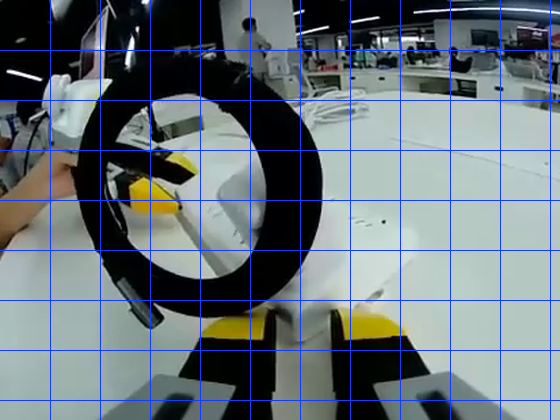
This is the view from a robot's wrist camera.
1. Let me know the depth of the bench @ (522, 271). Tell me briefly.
Roughly 12.2 cm from the viewpoint.
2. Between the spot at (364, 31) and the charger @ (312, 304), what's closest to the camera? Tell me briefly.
The charger @ (312, 304), by the look of it.
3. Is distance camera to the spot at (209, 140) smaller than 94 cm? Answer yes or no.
yes
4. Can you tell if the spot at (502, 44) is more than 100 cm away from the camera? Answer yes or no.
yes
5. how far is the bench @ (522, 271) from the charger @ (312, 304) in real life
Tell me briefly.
About 12.8 cm.
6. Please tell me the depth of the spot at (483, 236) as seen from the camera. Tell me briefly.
Roughly 16.1 cm.
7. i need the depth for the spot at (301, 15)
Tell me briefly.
I'd estimate 468.4 cm.
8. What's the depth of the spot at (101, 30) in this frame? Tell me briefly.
It's about 60.3 cm away.
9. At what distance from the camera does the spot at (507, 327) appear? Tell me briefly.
The camera is 9.7 cm from the spot at (507, 327).
